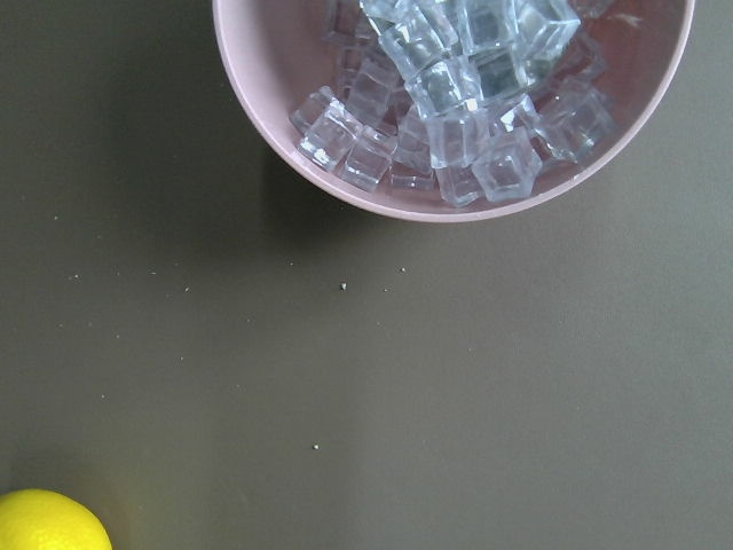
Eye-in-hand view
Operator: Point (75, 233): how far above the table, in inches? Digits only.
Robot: 0.0
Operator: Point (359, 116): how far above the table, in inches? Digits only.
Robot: 2.2
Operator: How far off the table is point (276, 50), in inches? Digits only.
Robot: 2.1
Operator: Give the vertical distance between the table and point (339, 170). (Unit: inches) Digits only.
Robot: 2.5
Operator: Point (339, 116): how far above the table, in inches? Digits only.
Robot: 2.8
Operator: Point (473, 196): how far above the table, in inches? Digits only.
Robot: 2.5
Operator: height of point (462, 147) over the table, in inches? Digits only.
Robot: 3.0
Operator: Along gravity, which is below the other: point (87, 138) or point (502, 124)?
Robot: point (87, 138)
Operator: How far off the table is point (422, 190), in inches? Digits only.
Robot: 1.6
